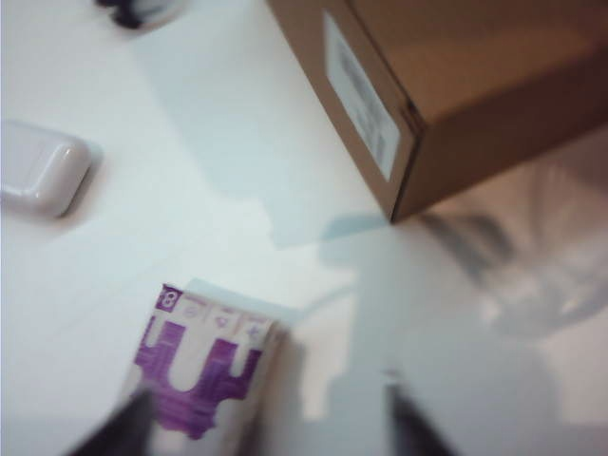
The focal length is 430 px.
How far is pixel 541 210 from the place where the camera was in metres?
0.205

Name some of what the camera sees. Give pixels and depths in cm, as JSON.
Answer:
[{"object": "box", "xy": [456, 85], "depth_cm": 12.9}, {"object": "case", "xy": [40, 169], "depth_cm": 21.5}, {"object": "napkins", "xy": [205, 370], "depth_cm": 16.1}]

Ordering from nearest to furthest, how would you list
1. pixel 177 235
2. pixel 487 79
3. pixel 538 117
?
1. pixel 487 79
2. pixel 538 117
3. pixel 177 235

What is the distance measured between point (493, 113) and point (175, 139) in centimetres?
16.3

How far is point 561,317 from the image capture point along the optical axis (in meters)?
0.188

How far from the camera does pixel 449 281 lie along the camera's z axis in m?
0.197

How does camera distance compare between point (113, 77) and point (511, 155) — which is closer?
point (511, 155)

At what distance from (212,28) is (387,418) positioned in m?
0.231

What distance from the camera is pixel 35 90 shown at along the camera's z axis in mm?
253

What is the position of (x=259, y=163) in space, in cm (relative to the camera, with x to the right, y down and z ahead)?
(-2.7, -3.4, 22.6)

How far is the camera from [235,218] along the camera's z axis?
0.217m

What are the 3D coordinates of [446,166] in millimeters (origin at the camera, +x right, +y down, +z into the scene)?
(52, -24, 166)

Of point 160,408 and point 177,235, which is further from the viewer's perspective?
point 177,235

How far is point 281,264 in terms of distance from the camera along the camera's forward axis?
0.207m

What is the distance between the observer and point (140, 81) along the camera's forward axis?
25.0 cm

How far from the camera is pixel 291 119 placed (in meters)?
0.234

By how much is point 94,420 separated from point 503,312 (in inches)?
7.38

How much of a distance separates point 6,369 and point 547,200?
10.57 inches
